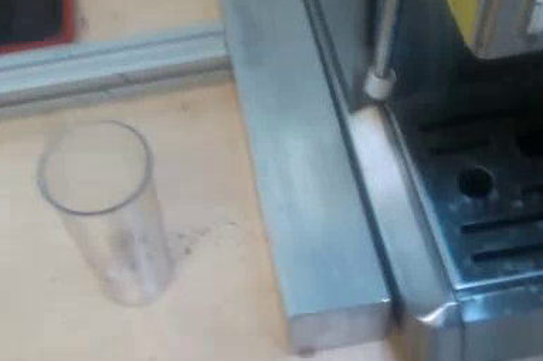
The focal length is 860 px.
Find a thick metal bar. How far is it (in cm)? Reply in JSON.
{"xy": [333, 288], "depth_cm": 41.5}
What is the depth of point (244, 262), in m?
0.481
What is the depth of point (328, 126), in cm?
46.8
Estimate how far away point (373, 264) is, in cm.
42.0
